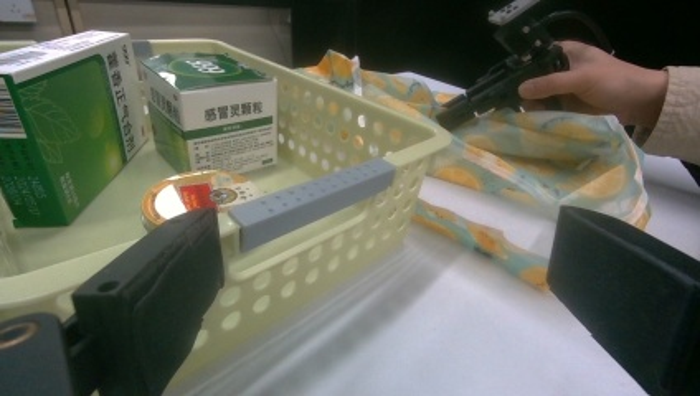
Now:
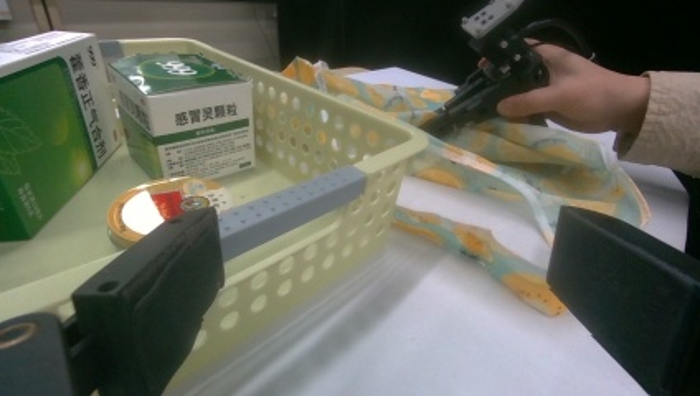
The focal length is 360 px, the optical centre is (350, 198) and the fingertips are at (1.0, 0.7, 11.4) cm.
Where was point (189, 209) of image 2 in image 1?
[217, 201]
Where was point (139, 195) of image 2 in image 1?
[169, 187]
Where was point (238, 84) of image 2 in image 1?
[264, 83]
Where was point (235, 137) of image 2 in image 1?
[259, 134]
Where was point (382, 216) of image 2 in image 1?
[404, 211]
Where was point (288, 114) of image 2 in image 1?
[310, 113]
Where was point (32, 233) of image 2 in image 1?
[70, 220]
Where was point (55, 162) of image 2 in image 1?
[91, 154]
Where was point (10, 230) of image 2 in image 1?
[52, 216]
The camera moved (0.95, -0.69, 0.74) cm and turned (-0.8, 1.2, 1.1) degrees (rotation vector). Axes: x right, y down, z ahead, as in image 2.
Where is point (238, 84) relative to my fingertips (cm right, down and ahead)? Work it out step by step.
In image 1: (264, 83)
Lens distortion: small
Corrected for the turn = (264, 83) rotated by (0.8, -1.2, -1.1) degrees = (253, 79)
Shift in x = 253 - 238 = 15 px
Pixels from centre = 253 - 350 = -97 px
Depth = (focal length * move right - pixels from centre * move ahead) / shift = (360 * 0.95 - (-97) * 0.74) / 15 = (342 - (-71.78)) / 15 = 413.78 / 15 = 27.6 cm
Right of the camera = (x - centre x) * depth / focal length = (238 - 350) * 27.6 / 360 = -8.6 cm
Down from the camera = (y - centre y) * depth / focal length = (84 - 198) * 27.6 / 360 = -8.7 cm
Offset = (right, down, depth) - fingertips = (-8.6, -8.7, 27.6) - (1.0, 0.7, 11.4) = (-9.6, -9.4, 16.2) cm
Would closing now pinch that exact spot? no
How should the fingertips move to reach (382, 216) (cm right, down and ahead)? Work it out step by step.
In image 1: (404, 211)
Lens distortion: small, but there's too little parallax to triangulate reliably
Estimated depth ~ 21.5 cm
Right of the camera = (x - centre x) * depth / focal length = (382 - 350) * 21.5 / 360 = 1.9 cm
Down from the camera = (y - centre y) * depth / focal length = (216 - 198) * 21.5 / 360 = 1.1 cm
Offset = (right, down, depth) - fingertips = (1.9, 1.1, 21.5) - (1.0, 0.7, 11.4) = (0.9, 0.4, 10.1) cm
Would closing now pinch that exact spot? no
